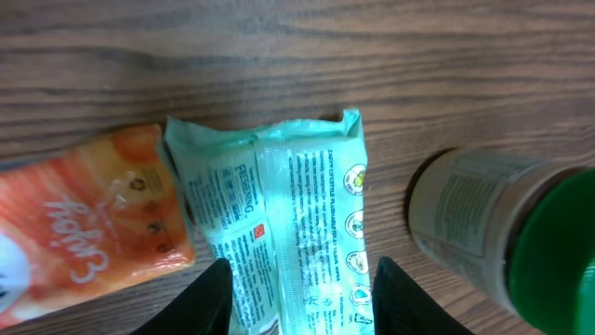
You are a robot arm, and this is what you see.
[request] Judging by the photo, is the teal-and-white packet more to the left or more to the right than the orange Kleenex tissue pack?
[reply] Right
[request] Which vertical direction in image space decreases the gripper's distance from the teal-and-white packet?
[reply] Up
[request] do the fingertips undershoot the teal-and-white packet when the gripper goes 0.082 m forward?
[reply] No
